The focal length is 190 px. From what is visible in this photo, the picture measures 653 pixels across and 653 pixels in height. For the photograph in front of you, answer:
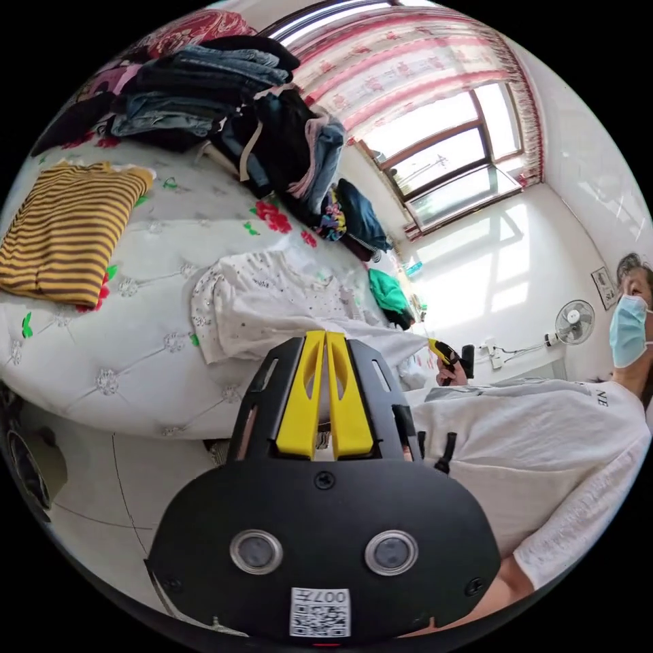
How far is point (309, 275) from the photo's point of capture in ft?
2.13

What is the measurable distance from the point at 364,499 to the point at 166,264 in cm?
45.8

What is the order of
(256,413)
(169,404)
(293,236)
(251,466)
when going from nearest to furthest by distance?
(251,466) < (256,413) < (169,404) < (293,236)

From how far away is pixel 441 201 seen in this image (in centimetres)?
213.4

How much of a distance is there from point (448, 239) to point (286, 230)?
2.61m

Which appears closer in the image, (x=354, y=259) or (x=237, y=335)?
(x=237, y=335)

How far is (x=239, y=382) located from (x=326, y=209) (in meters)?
0.82

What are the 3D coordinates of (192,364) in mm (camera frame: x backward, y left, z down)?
(-283, 238, 55)

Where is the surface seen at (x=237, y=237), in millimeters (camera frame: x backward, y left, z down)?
(-459, 255, -266)

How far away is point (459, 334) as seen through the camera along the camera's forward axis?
2.07 metres

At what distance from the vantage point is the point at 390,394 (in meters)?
0.08

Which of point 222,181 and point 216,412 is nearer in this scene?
point 216,412

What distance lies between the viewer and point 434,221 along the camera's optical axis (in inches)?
84.10

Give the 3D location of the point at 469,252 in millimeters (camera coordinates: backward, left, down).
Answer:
(-2028, -1890, -1084)

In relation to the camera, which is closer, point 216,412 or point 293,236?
point 216,412

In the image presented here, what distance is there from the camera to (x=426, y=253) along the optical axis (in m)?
2.45

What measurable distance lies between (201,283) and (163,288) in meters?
0.08

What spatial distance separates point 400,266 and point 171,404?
256.4 cm

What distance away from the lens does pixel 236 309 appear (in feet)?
1.20

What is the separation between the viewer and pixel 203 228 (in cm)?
37.6

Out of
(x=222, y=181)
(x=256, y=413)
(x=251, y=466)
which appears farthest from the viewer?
(x=222, y=181)

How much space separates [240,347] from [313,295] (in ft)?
1.11

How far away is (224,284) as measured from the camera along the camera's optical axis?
15.30 inches
